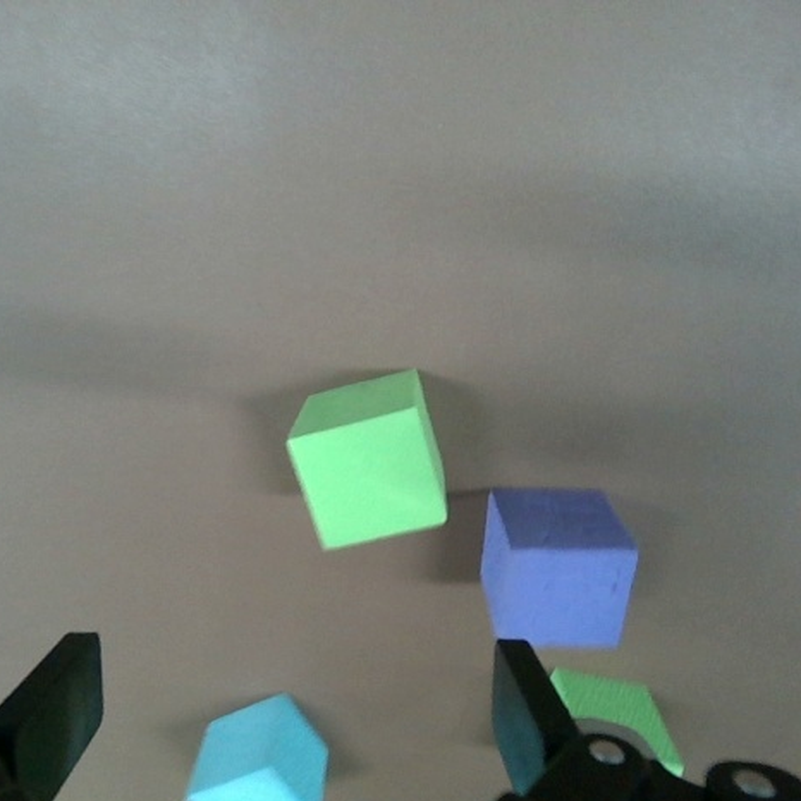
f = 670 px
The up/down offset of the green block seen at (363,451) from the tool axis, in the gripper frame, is 3.5 cm up.
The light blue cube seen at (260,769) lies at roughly 39.6 cm from the camera.
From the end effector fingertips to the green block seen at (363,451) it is 15.1 cm.
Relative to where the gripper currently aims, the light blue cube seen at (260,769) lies 3.8 cm to the left and 16.6 cm down.
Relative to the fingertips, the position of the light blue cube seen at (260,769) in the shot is lower.
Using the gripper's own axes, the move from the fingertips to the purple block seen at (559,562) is 11.7 cm to the right, 2.1 cm down and 15.8 cm forward.
